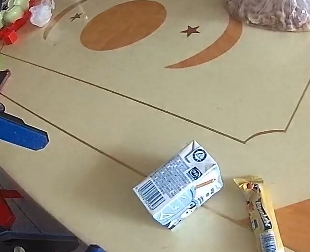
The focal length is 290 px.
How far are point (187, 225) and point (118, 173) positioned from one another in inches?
4.85

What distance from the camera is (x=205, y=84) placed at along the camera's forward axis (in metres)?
0.447

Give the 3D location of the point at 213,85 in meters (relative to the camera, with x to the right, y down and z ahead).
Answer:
(0.088, -0.063, 0.441)

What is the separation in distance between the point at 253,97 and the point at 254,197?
167 mm

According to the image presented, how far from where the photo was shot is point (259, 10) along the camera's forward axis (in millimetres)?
485

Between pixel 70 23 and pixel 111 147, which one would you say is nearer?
pixel 111 147

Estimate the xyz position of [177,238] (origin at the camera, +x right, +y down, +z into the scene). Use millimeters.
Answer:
(23, 128, 317)

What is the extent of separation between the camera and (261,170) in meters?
0.336

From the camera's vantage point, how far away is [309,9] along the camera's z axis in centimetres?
44.1

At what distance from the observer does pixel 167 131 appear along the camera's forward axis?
412 millimetres

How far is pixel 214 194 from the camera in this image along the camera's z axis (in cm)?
33.6

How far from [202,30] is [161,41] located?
0.081 m

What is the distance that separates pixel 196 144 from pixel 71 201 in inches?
7.98

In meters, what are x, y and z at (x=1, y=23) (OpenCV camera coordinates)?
(-0.513, -0.343, 0.826)

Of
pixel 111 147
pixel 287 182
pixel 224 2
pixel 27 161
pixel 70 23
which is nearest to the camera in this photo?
pixel 287 182

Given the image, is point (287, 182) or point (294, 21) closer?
point (287, 182)

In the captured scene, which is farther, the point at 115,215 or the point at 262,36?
the point at 262,36

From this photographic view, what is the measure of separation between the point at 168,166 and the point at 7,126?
165 mm

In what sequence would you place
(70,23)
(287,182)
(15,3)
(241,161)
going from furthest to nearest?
(15,3) > (70,23) > (241,161) > (287,182)

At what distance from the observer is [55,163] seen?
1.450ft

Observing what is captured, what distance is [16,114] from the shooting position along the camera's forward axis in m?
0.556

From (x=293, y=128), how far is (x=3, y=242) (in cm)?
35.3

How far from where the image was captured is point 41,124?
0.509 meters
